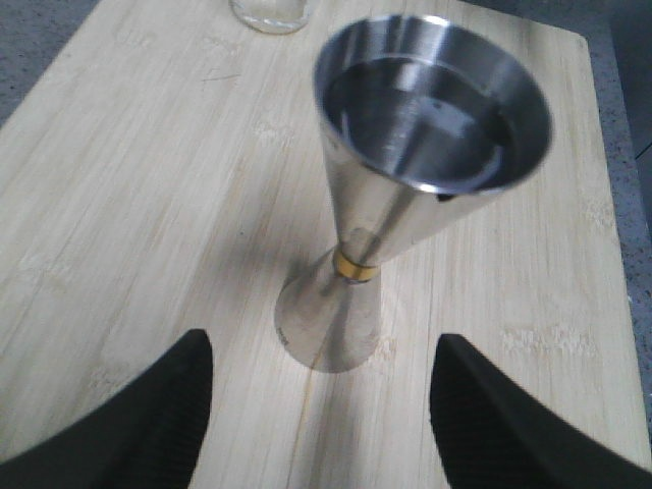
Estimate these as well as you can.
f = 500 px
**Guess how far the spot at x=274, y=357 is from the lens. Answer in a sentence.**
In this image, the depth of the spot at x=274, y=357 is roughly 18.3 centimetres.

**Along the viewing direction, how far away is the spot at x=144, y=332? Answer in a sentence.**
The camera sees the spot at x=144, y=332 at a depth of 17.9 centimetres.

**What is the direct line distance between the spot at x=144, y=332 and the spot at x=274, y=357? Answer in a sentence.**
As the crow flies, the spot at x=144, y=332 to the spot at x=274, y=357 is 4.7 centimetres.

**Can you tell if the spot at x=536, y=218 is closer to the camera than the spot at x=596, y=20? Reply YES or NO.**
YES.

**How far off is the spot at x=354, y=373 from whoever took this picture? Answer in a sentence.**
From where the picture was taken, the spot at x=354, y=373 is about 18.6 centimetres away.

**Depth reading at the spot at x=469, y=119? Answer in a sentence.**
The spot at x=469, y=119 appears at a camera distance of 11.5 centimetres.

